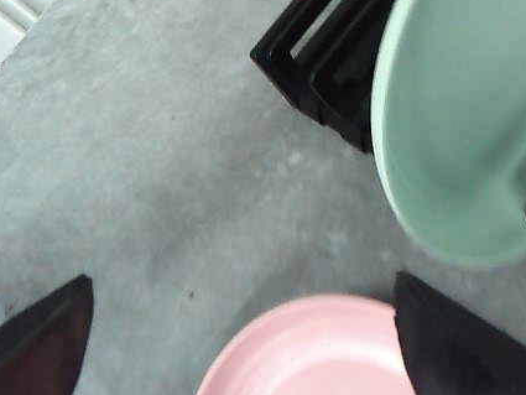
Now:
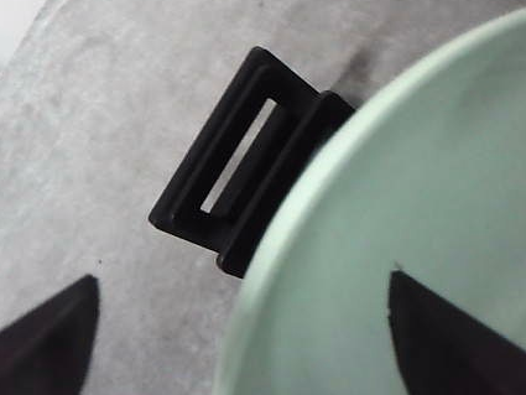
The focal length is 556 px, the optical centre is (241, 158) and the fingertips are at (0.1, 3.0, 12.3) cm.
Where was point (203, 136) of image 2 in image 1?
[296, 1]
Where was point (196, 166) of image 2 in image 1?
[290, 19]
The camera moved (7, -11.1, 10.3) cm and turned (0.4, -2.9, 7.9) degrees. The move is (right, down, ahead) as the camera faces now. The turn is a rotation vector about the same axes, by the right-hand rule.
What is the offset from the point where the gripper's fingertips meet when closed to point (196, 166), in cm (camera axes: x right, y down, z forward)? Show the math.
In image 1: (290, 19)
Lens distortion: small
With the camera's turn undone = (290, 19) rotated by (-0.4, 2.9, -7.9) degrees = (299, 15)
Disparity in y = 15 - 166 = -151 px
Pixels from centre = 15 - 158 = -143 px
Depth = (focal length * move down - pixels from centre * move ahead) / disparity = (556 * (-11.1) - (-143) * 10.3) / (-151) = (-6171.6 - (-1472.9)) / (-151) = -4698.7 / (-151) = 31.1 cm
Right of the camera = (x - centre x) * depth / focal length = (196 - 241) * 31.1 / 556 = -2.5 cm
Down from the camera = (y - centre y) * depth / focal length = (166 - 158) * 31.1 / 556 = 0.4 cm
From the fingertips = (right, down, depth) - fingertips = (-2.5, 0.4, 31.1) - (0.1, 3.0, 12.3) = (-2.6, -2.6, 18.8) cm
Between the fingers? no
